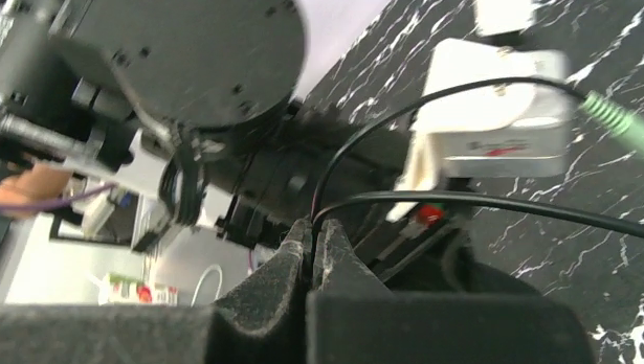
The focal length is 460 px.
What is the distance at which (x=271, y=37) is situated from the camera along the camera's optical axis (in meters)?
0.128

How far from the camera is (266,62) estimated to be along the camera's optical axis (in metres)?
0.127

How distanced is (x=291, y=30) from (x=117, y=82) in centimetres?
6.4

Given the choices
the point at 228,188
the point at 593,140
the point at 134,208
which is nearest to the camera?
the point at 228,188

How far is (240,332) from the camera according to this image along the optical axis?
4.3 centimetres

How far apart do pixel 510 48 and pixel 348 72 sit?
0.607m

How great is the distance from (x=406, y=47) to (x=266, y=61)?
0.561m

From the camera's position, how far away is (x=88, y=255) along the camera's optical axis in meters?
2.187

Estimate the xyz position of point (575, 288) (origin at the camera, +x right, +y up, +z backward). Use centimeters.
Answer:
(19.6, -8.2, -34.3)

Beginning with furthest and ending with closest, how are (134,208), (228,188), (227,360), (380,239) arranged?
(134,208)
(228,188)
(380,239)
(227,360)

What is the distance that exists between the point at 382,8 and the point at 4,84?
2.157 feet

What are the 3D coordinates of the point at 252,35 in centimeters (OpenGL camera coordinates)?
(-1.9, 4.1, -12.7)

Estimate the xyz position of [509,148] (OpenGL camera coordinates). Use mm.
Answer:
(63, 11, -148)

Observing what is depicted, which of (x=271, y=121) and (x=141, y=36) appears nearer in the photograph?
(x=141, y=36)

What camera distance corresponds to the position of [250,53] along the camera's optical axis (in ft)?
0.414

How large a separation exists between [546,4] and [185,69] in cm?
48.1

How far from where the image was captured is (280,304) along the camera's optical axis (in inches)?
3.08

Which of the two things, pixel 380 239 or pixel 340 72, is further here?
pixel 340 72

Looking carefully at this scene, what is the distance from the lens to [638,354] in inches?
11.66

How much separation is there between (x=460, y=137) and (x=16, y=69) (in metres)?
0.171

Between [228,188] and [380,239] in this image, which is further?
[228,188]

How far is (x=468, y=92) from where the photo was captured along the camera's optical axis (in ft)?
0.481

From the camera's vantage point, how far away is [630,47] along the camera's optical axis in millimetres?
383
